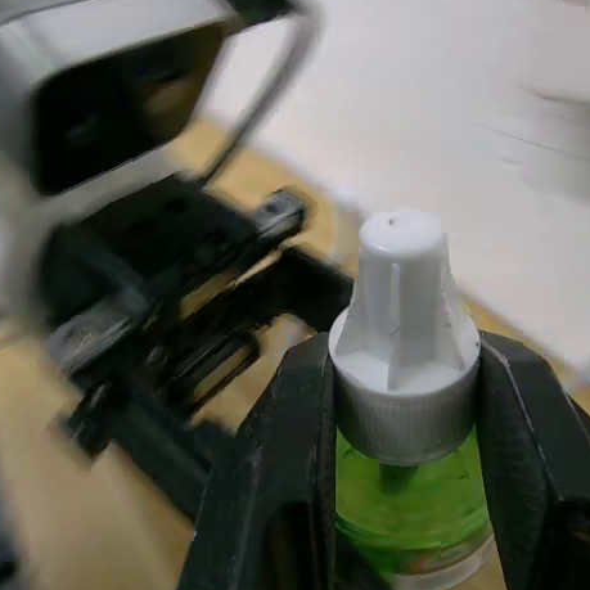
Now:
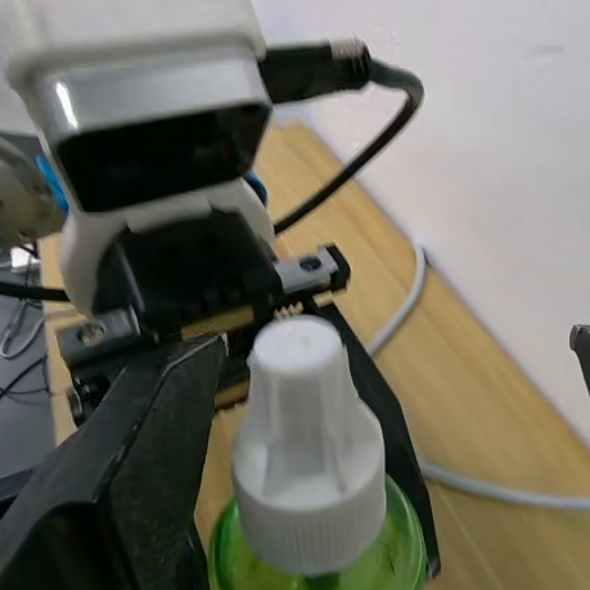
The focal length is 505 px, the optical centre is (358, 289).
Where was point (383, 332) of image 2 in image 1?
hidden
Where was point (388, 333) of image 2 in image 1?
hidden
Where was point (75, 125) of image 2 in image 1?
moved
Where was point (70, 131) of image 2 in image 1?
moved
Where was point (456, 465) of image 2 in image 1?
hidden
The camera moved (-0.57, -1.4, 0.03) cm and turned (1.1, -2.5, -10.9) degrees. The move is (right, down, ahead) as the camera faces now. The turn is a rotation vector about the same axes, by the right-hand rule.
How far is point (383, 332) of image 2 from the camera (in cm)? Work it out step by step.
Same point in image 1: hidden, so can't triangulate
Depth by eye ≈ 40.0 cm
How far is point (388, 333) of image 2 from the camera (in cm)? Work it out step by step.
Same point in image 1: hidden, so can't triangulate
Depth by eye ≈ 40.1 cm
